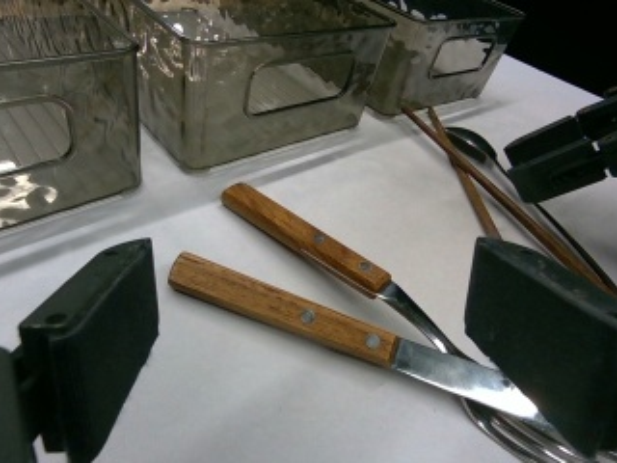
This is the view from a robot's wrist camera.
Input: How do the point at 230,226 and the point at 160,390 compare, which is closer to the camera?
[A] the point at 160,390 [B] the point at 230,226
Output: A
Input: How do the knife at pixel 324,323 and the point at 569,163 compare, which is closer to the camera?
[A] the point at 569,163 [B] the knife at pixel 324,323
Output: B
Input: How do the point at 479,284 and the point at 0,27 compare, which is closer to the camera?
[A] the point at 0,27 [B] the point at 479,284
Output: B
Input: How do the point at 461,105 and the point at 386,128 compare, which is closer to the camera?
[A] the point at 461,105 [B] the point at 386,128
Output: B
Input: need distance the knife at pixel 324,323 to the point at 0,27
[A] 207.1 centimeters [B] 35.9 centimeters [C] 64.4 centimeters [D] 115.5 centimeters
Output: B
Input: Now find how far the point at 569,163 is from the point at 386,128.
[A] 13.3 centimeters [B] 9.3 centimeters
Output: A
